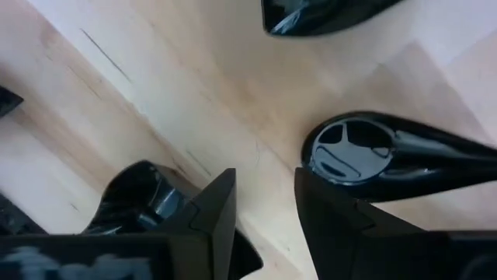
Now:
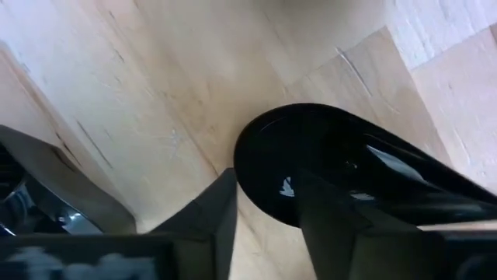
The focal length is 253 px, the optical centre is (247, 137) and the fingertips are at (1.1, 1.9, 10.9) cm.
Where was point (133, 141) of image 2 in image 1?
[226, 157]
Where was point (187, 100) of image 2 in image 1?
[263, 122]
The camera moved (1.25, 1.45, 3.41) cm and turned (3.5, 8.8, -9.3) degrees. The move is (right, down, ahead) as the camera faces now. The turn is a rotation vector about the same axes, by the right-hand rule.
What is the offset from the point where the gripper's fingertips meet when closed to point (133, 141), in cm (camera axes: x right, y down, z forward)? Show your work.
Same point in image 1: (226, 157)
Lens distortion: small
Corrected for the turn = (226, 157) rotated by (-3.5, -8.8, 9.3) degrees = (182, 166)
Disparity in x = 182 - 133 = 49 px
Pixels from centre = 182 - 247 = -65 px
Depth = (focal length * move right - pixels from centre * move ahead) / disparity = (253 * 1.25 - (-65) * 3.41) / 49 = (316.25 - (-221.65)) / 49 = 537.9 / 49 = 11.0 cm
Right of the camera = (x - centre x) * depth / focal length = (133 - 247) * 11.0 / 253 = -5.0 cm
Down from the camera = (y - centre y) * depth / focal length = (141 - 137) * 11.0 / 253 = 0.2 cm
Offset = (right, down, depth) - fingertips = (-5.0, 0.2, 11.0) - (1.1, 1.9, 10.9) = (-6.1, -1.7, 0.1) cm
Between the fingers? no
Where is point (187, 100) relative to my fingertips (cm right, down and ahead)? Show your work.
Same point in image 1: (263, 122)
Lens distortion: small
Corrected for the turn = (263, 122) rotated by (-3.5, -8.8, 9.3) degrees = (225, 137)
Disparity in x = 225 - 187 = 38 px
Pixels from centre = 225 - 247 = -22 px
Depth = (focal length * move right - pixels from centre * move ahead) / disparity = (253 * 1.25 - (-22) * 3.41) / 38 = (316.25 - (-75.02)) / 38 = 391.27 / 38 = 10.3 cm
Right of the camera = (x - centre x) * depth / focal length = (187 - 247) * 10.3 / 253 = -2.4 cm
Down from the camera = (y - centre y) * depth / focal length = (100 - 137) * 10.3 / 253 = -1.5 cm
Offset = (right, down, depth) - fingertips = (-2.4, -1.5, 10.3) - (1.1, 1.9, 10.9) = (-3.5, -3.4, -0.6) cm
Between the fingers? no
